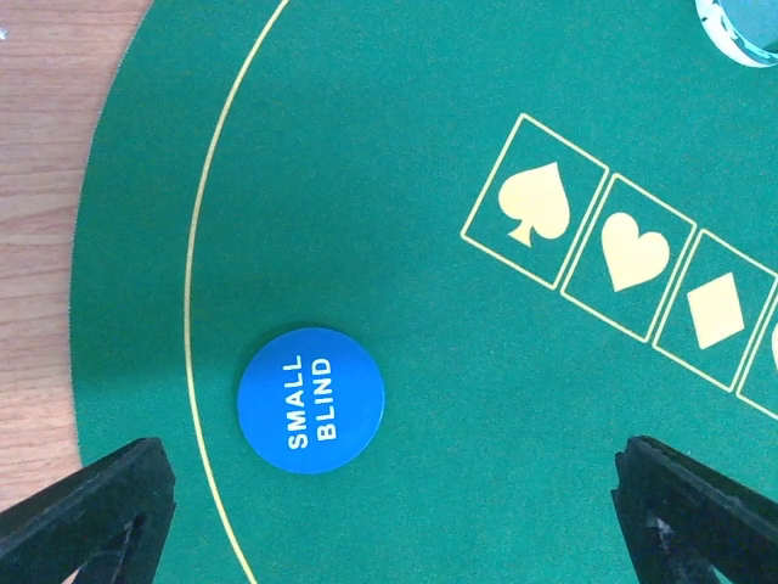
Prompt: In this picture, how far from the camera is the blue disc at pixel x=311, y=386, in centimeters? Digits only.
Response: 15.9

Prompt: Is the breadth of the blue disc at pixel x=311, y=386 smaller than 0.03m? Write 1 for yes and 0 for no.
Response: 0

